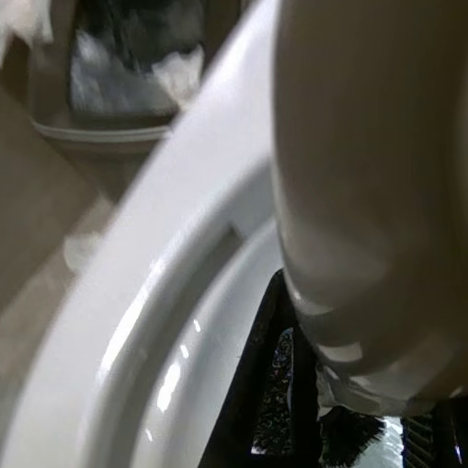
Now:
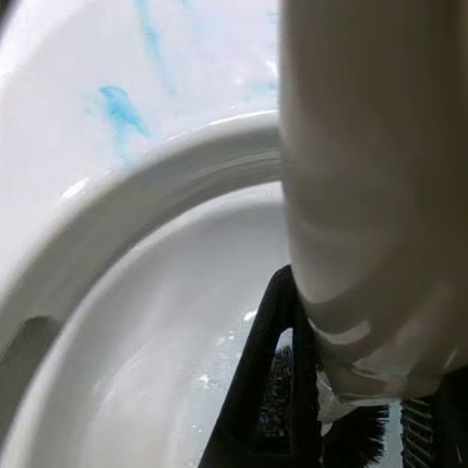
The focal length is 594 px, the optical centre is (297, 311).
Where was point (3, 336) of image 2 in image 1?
[219, 226]
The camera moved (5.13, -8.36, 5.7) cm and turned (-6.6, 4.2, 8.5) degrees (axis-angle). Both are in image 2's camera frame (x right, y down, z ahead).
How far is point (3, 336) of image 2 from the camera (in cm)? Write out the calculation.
Same point in image 1: (219, 226)
Lens distortion: small
With the camera's turn undone = (219, 226) rotated by (6.6, -4.2, -8.5) degrees = (155, 170)
Disparity in y = 170 - 336 = -166 px
Pixels from centre = 170 - 311 = -141 px
Depth = (focal length · move down - pixels from centre · move ahead) / disparity = (594 · (-8.36) - (-141) · 5.7) / (-166) = (-4965.84 - (-803.7)) / (-166) = -4162.14 / (-166) = 25.1 cm
